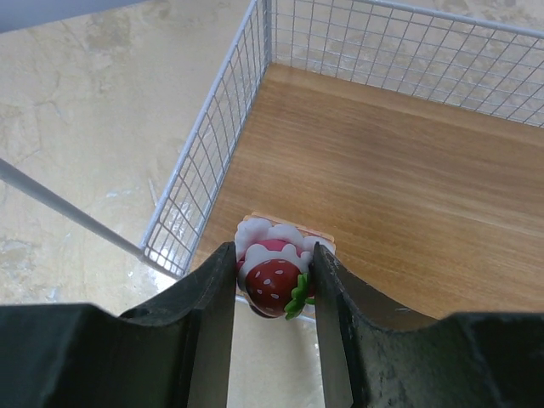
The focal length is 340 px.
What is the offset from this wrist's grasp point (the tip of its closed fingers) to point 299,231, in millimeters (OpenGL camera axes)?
(11, 8, -6)

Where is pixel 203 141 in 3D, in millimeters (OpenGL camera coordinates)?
(-61, 55, -270)

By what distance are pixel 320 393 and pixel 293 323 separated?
0.05m

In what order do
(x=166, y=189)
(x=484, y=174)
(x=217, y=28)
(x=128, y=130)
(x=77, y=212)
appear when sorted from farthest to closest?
(x=217, y=28), (x=128, y=130), (x=484, y=174), (x=166, y=189), (x=77, y=212)

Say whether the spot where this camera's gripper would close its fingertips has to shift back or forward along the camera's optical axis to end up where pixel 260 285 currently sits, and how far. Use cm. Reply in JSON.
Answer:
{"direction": "back", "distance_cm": 2.1}

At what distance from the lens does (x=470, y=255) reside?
0.23m

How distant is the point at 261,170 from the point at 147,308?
0.18 meters

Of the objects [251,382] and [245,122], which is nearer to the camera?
[251,382]

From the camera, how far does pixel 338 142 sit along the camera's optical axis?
26.0cm

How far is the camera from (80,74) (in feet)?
0.97

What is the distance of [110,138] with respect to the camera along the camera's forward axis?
0.899 ft

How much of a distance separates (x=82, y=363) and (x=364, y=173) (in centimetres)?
23.6

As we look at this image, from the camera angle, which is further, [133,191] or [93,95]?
[93,95]

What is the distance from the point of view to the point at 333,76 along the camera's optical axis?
0.28 meters

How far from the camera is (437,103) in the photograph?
0.897 ft

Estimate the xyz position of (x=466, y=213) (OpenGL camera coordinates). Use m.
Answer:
(0.136, -0.003, -0.240)

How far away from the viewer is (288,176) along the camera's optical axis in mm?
251

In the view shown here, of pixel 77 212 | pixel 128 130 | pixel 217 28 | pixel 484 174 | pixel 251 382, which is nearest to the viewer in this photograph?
pixel 77 212

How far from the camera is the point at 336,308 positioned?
3.38 inches

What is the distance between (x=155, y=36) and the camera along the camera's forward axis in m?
0.31

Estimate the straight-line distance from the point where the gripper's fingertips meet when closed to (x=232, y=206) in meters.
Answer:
0.10

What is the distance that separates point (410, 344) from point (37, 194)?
101 millimetres

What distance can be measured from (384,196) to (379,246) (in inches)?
1.51

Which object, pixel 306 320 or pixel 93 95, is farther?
pixel 93 95

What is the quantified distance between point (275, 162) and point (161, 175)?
90mm

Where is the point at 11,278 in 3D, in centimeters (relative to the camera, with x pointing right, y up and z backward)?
(-19.2, -5.0, -23.7)

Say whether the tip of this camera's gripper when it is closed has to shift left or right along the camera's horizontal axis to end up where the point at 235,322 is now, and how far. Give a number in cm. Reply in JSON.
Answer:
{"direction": "left", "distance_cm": 2.8}
